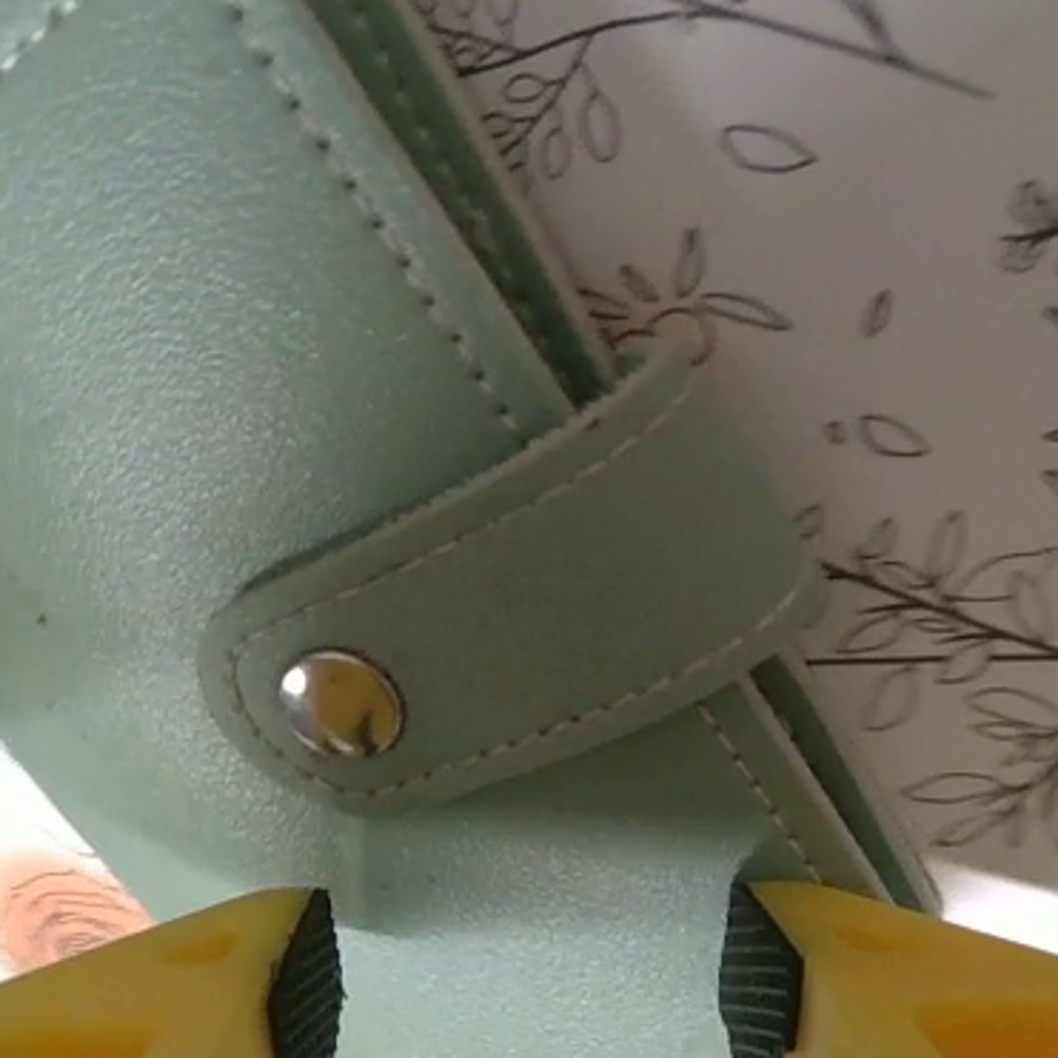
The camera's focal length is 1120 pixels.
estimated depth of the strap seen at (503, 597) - 8.1 cm
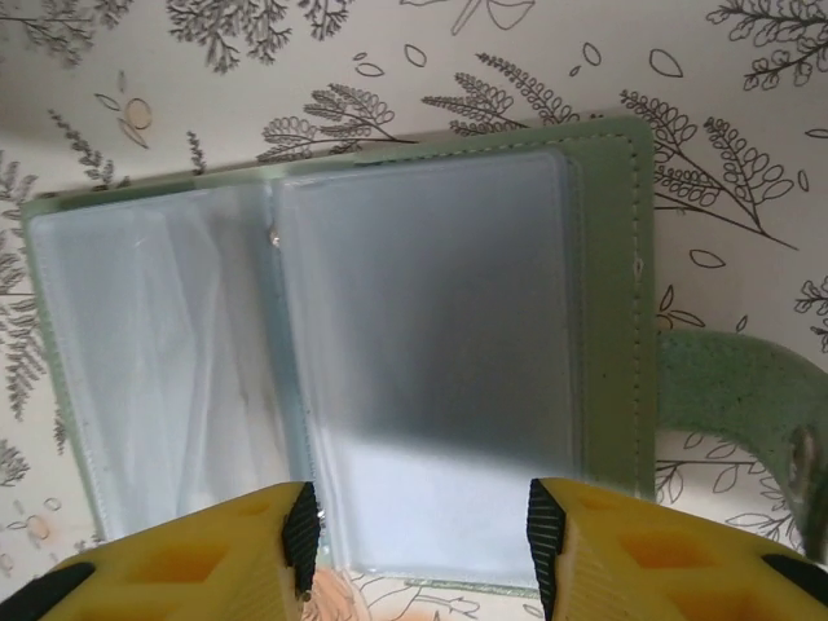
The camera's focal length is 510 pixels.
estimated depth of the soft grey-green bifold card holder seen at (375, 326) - 10.9 cm
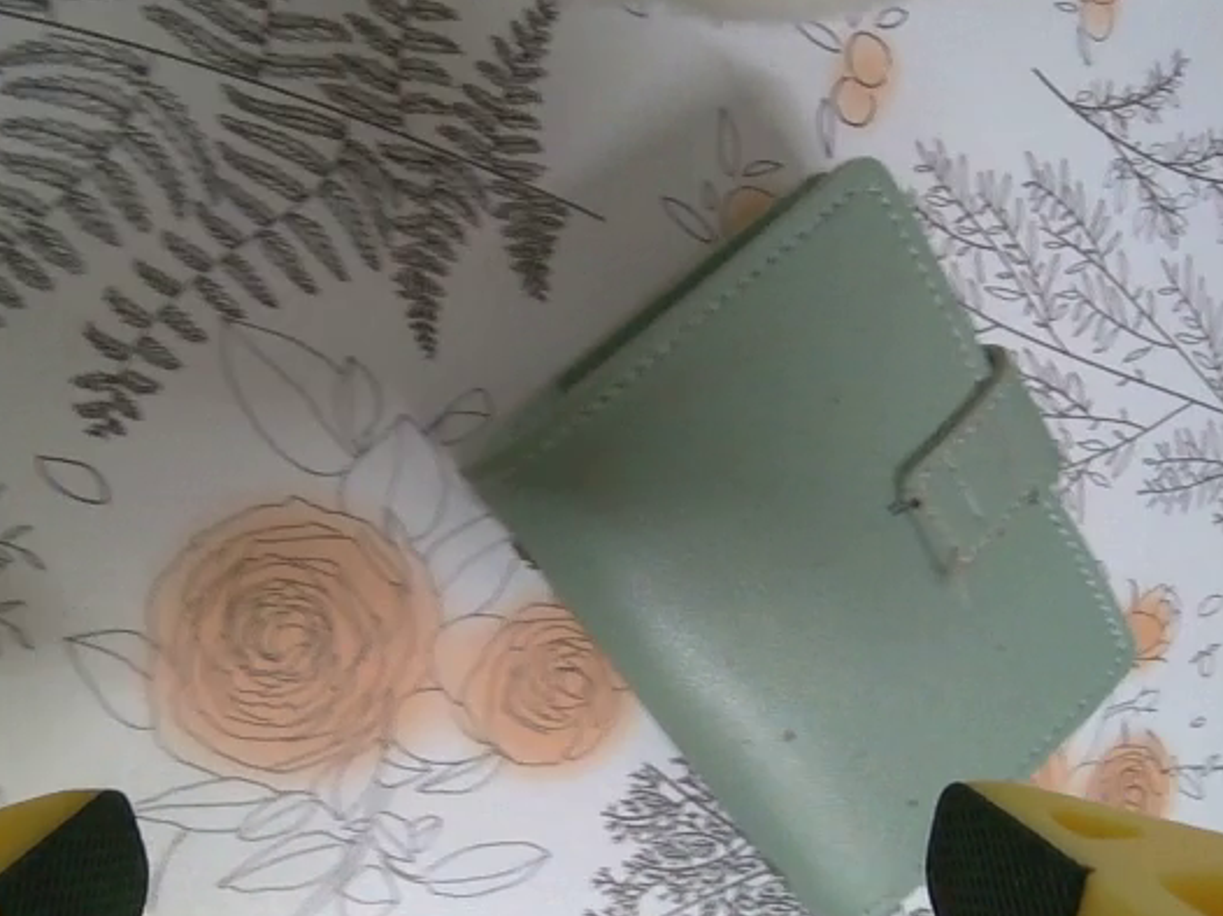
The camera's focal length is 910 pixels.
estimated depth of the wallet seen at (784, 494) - 13.1 cm
